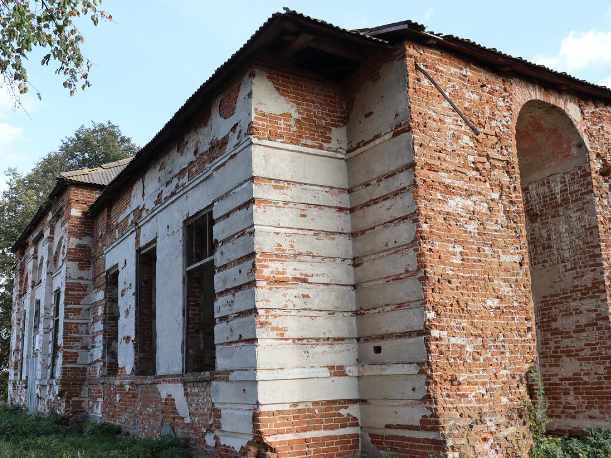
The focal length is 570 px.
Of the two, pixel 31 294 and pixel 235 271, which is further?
pixel 31 294

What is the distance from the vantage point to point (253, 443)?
6.86m

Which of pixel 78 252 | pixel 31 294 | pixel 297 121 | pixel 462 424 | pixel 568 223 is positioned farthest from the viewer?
pixel 31 294

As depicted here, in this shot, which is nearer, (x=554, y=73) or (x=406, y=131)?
(x=406, y=131)

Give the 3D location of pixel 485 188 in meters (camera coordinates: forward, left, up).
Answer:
(7.86, -2.43, 0.55)

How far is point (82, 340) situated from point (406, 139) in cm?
1106

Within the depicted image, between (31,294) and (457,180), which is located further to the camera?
(31,294)

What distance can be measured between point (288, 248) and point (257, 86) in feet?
7.37

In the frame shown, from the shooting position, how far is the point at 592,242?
914 cm

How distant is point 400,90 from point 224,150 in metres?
2.62

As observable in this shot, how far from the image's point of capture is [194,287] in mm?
9453

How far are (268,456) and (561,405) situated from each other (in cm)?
508

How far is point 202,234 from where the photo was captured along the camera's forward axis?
966cm

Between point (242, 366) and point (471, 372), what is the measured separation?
2792mm

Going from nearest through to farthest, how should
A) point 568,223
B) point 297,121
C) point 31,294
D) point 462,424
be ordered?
point 462,424, point 297,121, point 568,223, point 31,294

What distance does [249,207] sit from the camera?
24.5ft

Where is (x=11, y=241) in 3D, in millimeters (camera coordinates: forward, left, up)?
(26869, 14095, -614)

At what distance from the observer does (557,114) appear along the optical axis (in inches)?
374

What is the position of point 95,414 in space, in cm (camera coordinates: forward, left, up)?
(1329, 495, -438)

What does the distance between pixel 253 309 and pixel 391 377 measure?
1902 mm

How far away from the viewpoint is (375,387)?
7.28 metres

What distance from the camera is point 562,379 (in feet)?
30.2

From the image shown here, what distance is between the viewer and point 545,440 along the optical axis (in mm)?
7252
